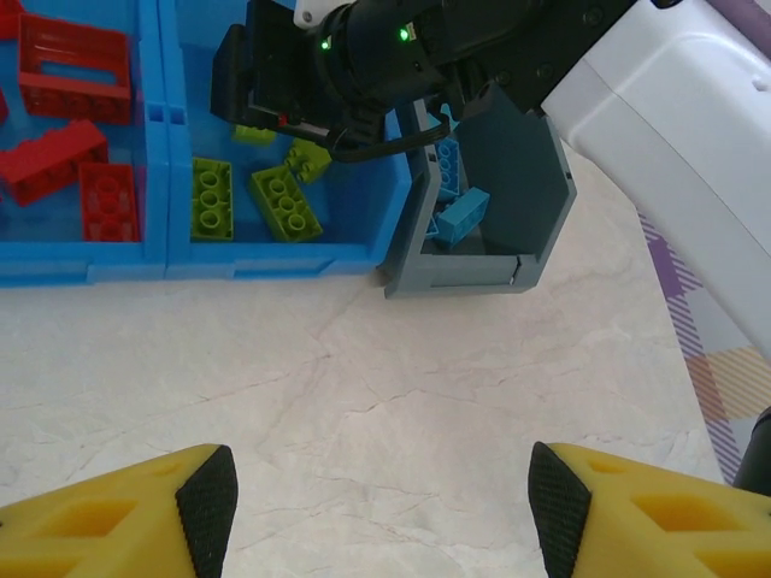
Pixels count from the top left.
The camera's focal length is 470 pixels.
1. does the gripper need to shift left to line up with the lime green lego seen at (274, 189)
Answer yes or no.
Yes.
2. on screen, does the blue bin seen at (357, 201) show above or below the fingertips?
Above.
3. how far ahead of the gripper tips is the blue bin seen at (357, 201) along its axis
294 millimetres.
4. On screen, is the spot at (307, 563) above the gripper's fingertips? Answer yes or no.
No.
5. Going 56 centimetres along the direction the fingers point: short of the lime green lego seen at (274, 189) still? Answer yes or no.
No.
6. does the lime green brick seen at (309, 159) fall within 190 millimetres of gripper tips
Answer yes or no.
No.
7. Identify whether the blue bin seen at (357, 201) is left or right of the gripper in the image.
Left.
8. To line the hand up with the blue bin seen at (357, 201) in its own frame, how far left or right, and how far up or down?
Left: 17 millimetres / down: 27 millimetres.
